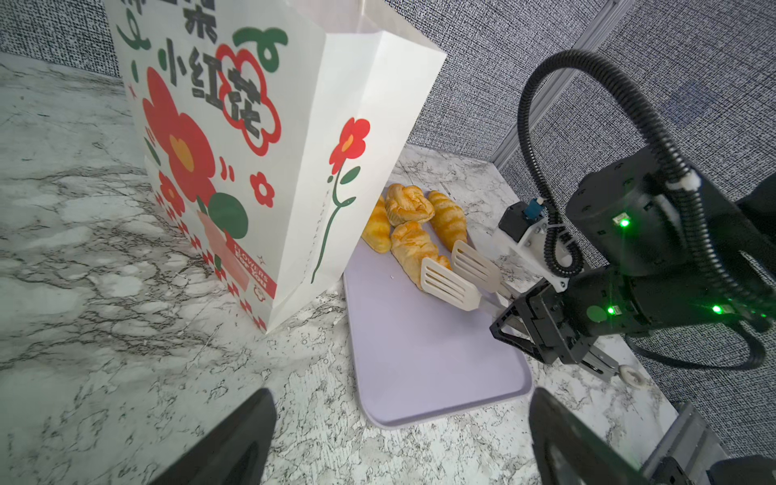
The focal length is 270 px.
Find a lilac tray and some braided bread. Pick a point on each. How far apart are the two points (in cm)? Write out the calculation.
Lilac tray: pixel (420, 344), depth ≈ 35.7 cm
Braided bread: pixel (409, 246), depth ≈ 39.6 cm
Offset in the image plane ≈ 12.2 cm
Depth offset = 39.6 − 35.7 = 3.9 cm
Distance = √(offset in the image plane² + depth offset²) = √(12.2² + 3.9²) = 12.8 cm
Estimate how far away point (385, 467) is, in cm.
26.3
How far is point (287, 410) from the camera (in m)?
0.255
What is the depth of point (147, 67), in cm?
18.9
